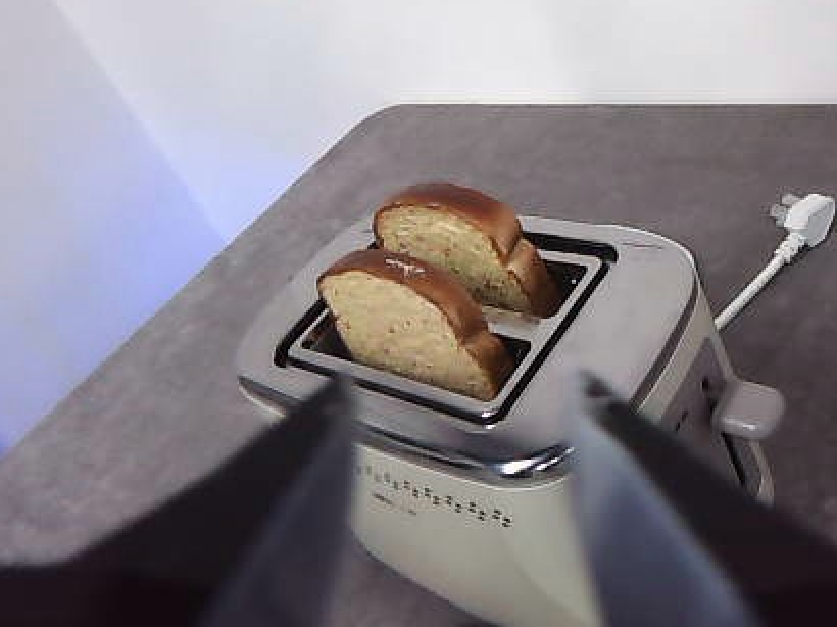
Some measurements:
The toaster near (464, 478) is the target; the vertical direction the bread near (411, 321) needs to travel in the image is down.
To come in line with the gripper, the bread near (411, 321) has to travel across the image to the right.
